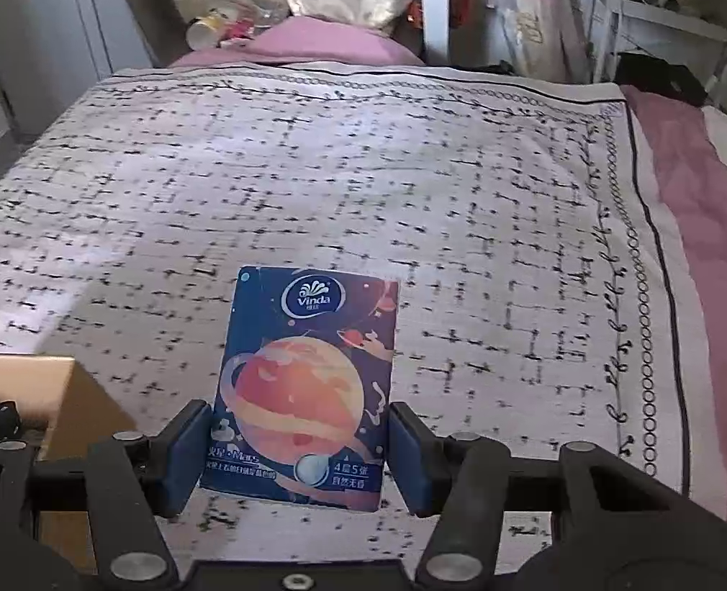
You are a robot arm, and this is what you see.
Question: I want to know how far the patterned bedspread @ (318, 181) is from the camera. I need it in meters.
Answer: 0.516 m

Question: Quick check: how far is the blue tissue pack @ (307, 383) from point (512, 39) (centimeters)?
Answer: 98.9 cm

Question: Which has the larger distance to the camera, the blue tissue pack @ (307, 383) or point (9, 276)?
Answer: point (9, 276)

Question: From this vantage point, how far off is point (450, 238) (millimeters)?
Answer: 444 mm

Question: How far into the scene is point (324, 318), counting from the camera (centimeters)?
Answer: 14.4 cm

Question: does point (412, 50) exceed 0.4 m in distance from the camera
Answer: yes

